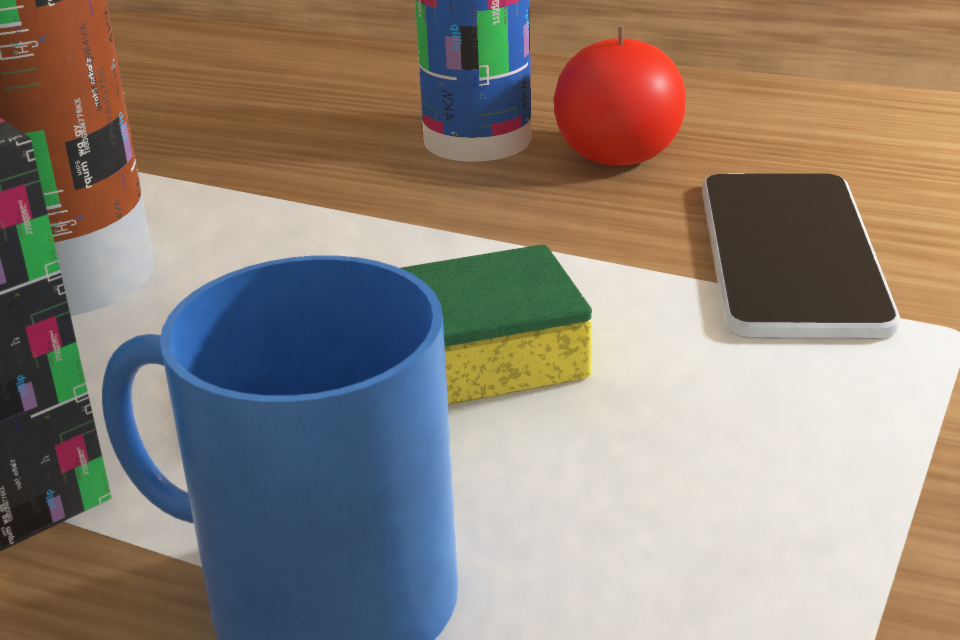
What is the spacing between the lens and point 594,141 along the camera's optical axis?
734 mm

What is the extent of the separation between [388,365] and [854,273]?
274 millimetres

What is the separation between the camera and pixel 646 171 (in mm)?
757

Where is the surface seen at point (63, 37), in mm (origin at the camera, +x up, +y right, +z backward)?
(123, -182, -580)

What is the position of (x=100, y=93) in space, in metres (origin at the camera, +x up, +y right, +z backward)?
(0.103, -0.173, -0.607)

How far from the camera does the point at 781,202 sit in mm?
698

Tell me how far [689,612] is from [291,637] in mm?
135

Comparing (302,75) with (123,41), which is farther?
(123,41)

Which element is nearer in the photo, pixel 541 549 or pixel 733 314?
pixel 541 549

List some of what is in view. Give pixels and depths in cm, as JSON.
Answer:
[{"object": "phone", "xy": [795, 258], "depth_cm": 64.6}]

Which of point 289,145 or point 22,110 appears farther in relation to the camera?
point 289,145

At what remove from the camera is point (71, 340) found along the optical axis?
18.81 inches

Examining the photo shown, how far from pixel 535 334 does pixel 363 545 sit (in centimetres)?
17.4

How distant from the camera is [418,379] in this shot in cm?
39.3

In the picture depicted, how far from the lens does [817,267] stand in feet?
2.09

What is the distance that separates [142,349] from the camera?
0.43 meters

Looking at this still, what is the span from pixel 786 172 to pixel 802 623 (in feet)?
1.18

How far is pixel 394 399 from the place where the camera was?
1.270ft
